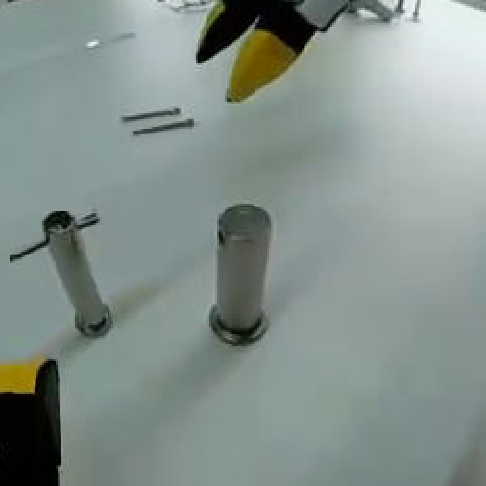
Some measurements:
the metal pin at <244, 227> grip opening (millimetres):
18
